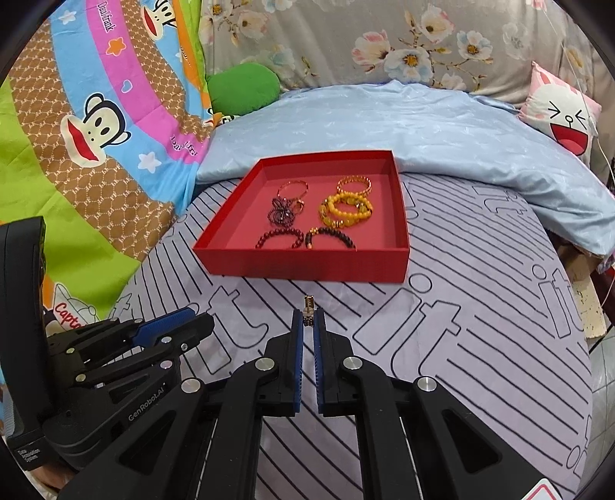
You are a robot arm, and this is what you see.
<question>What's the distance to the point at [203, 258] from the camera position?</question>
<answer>26.6 cm</answer>
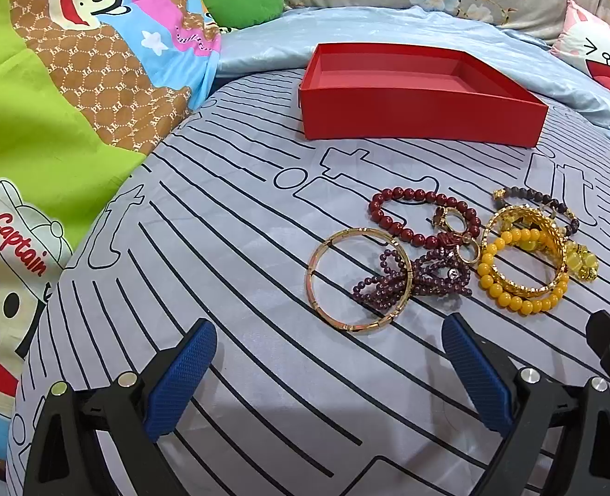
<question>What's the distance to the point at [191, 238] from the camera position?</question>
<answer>17.9 cm</answer>
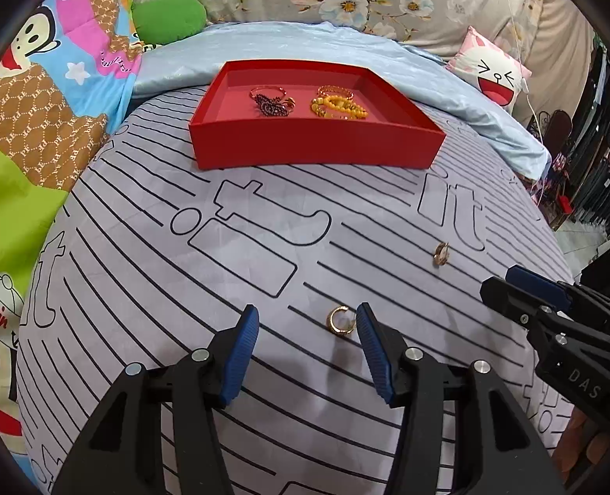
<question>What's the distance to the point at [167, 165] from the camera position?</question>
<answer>19.6 cm</answer>
